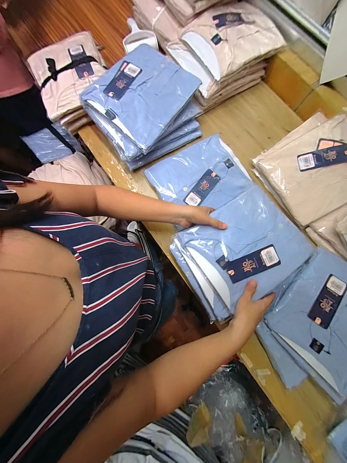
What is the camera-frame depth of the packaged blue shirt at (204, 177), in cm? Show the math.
Opposite edges: (159, 197), (233, 153)
Actual size across the line of sight ~ 24.8 cm
Apparent size = sqrt((233 - 159)**2 + (197 - 153)**2) = 86 px
Focal length ~ 150 px
Distance = focal length * actual size / apparent size = 150 * 24.8 / 86 = 43.3 cm
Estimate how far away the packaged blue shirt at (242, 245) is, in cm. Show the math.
Opposite edges: (193, 287), (292, 222)
Actual size across the line of sight ~ 27.8 cm
Apparent size = sqrt((292 - 193)**2 + (287 - 222)**2) = 118 px
Distance = focal length * actual size / apparent size = 150 * 27.8 / 118 = 35.3 cm
